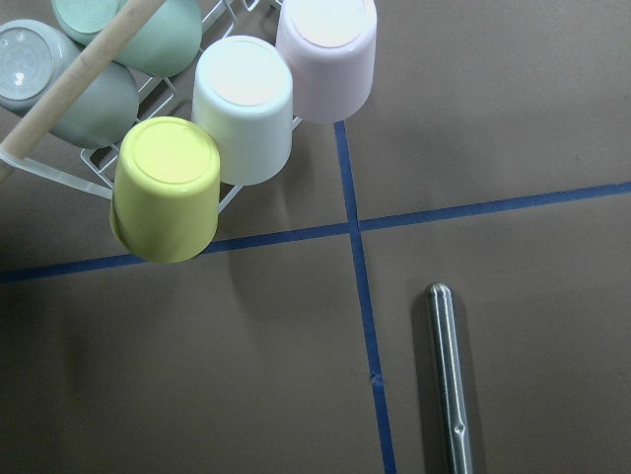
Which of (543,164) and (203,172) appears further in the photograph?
(543,164)

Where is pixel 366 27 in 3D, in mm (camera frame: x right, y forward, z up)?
(29, 267, 123)

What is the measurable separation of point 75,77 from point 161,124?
5.1 cm

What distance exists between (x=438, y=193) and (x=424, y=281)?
8.0 centimetres

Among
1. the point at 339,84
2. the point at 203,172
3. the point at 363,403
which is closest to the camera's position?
the point at 203,172

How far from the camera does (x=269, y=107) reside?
0.269 m

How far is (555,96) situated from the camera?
1.351 ft

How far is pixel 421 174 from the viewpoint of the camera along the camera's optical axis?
1.351 ft

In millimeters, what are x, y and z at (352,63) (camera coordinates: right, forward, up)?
(22, 278, 106)

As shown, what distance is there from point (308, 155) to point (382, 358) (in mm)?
193

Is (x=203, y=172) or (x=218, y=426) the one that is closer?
(x=203, y=172)

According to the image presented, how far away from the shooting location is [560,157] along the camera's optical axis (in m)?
0.407

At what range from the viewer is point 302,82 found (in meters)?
0.293

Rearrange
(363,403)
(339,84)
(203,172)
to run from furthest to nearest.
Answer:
(363,403)
(339,84)
(203,172)

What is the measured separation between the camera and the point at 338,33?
0.266m

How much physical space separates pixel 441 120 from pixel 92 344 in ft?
1.227

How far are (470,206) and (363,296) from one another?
124mm

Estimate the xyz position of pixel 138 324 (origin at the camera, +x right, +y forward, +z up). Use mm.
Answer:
(-160, 413, -76)

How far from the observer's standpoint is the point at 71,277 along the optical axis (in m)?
0.420

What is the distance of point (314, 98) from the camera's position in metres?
0.307

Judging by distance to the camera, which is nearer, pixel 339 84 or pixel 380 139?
pixel 339 84

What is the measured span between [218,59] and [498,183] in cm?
26.6

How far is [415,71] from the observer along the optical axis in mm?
420
